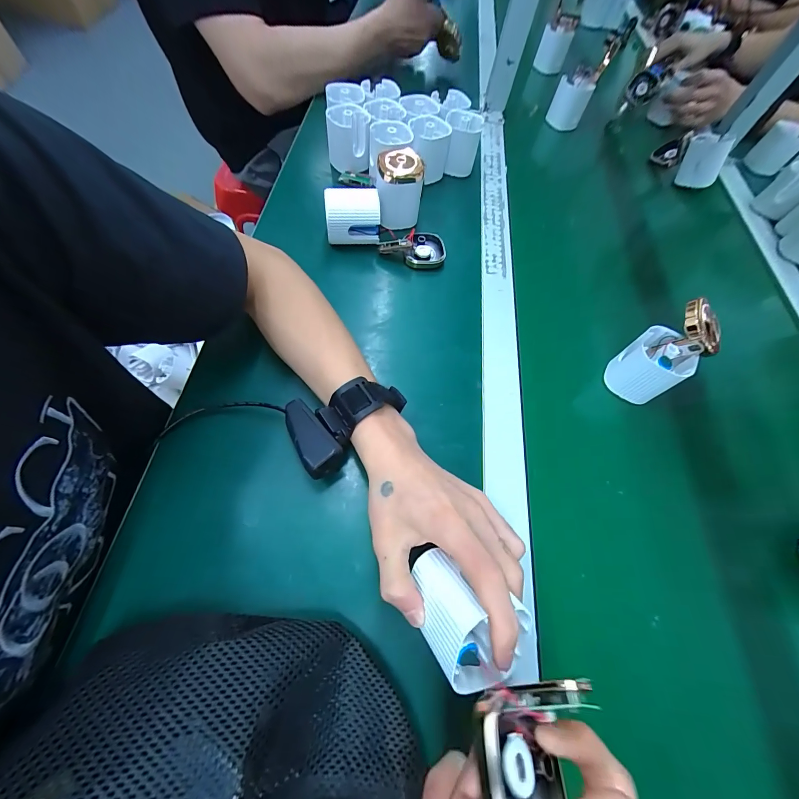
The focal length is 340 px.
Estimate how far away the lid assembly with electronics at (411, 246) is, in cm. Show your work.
Edges: (380, 241), (445, 256)
True size ≈ 8.6 cm
Size in the image = √((445 − 380)² + (256 − 241)²) = 67 px
Distance from the camera = focal length × true size / size in the image = 340 × 8.6 / 67 = 43.6 cm
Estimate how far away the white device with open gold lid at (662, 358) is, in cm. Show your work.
Edges: (609, 392), (717, 320)
True size ≈ 13.6 cm
Size in the image = √((717 − 609)² + (392 − 320)²) = 130 px
Distance from the camera = focal length × true size / size in the image = 340 × 13.6 / 130 = 35.6 cm
